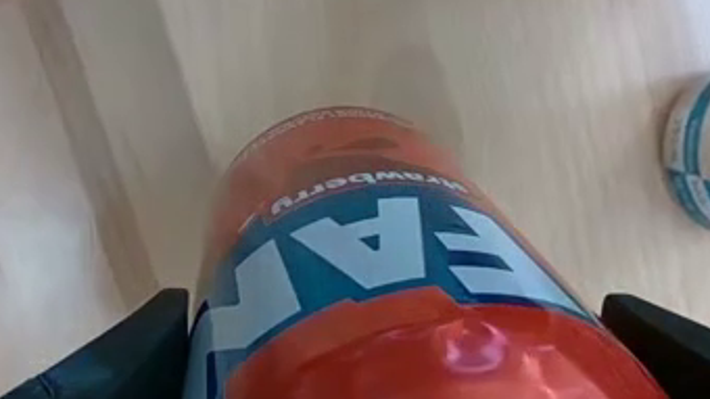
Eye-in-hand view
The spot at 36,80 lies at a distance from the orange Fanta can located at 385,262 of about 17.7 centimeters.
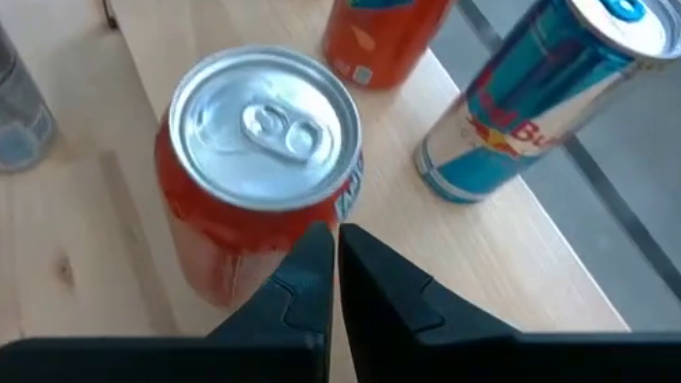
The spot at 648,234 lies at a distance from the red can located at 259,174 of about 168.3 centimeters.
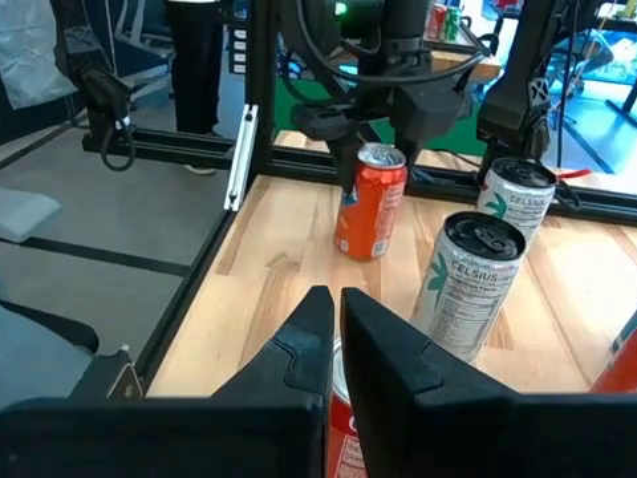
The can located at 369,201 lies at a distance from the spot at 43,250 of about 176.8 centimeters.
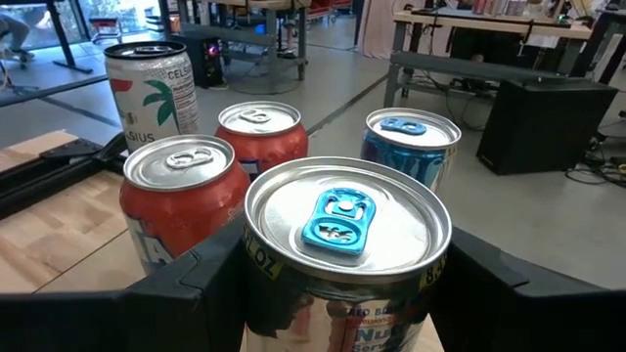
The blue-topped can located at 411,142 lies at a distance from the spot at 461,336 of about 10.4 centimeters.
